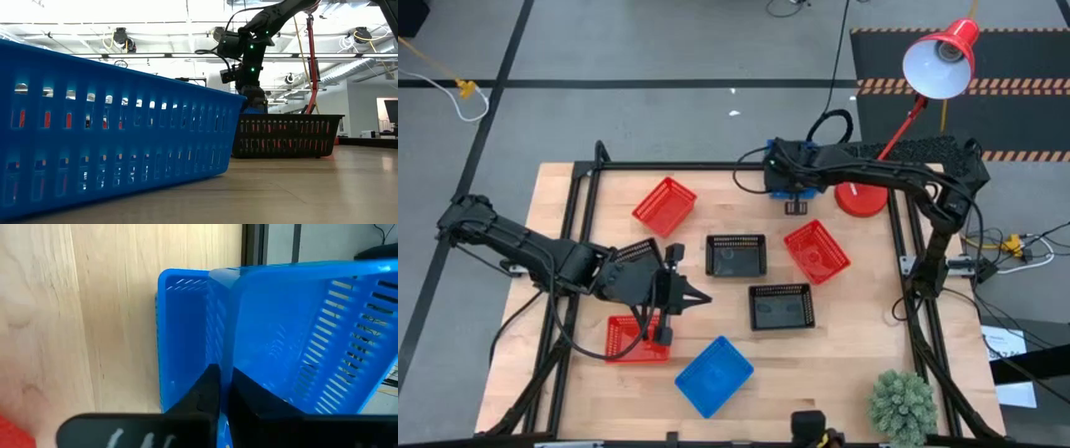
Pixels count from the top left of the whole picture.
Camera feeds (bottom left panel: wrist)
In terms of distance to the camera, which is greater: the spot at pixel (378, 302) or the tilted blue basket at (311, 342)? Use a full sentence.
In terms of distance to the camera, between the spot at pixel (378, 302) and the tilted blue basket at (311, 342) the larger belongs to the tilted blue basket at (311, 342).
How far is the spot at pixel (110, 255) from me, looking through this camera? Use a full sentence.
The spot at pixel (110, 255) has a depth from the camera of 0.16 m.
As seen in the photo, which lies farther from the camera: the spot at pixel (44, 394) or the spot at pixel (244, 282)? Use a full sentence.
Comparing the spot at pixel (244, 282) and the spot at pixel (44, 394), the more distant object is the spot at pixel (44, 394).
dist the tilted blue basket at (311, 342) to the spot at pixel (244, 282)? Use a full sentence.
The tilted blue basket at (311, 342) and the spot at pixel (244, 282) sit about 0.13 m from each other.
